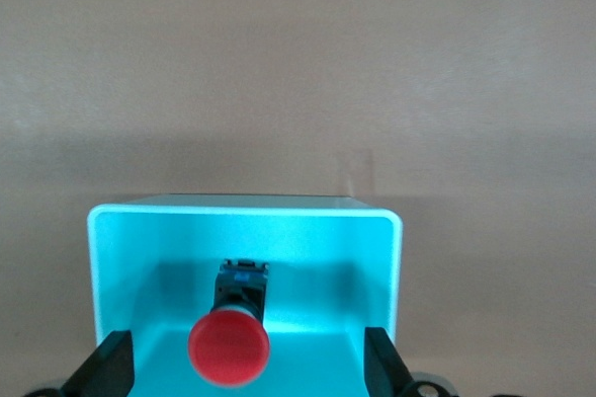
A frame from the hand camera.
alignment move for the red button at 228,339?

Left by 12 mm, then down by 9 mm

